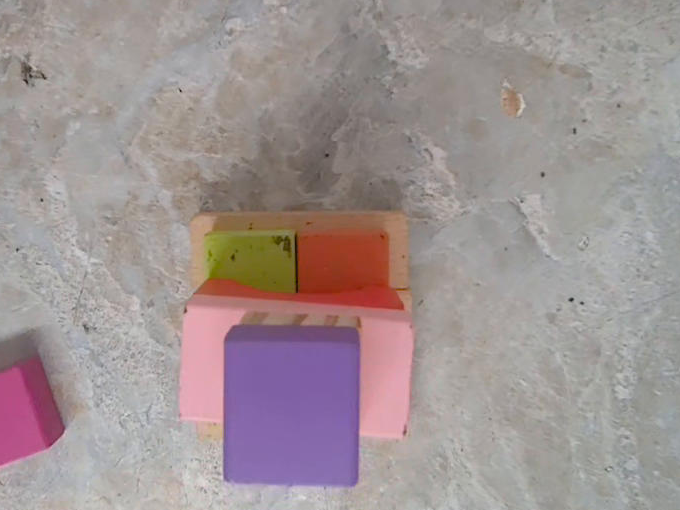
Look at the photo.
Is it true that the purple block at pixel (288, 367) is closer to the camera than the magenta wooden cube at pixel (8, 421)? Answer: yes
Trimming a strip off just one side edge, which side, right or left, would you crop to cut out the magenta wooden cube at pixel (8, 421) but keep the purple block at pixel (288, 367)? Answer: left
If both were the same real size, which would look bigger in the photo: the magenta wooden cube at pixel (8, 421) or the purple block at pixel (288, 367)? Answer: the purple block
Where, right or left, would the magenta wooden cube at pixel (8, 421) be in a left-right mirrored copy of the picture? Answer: right
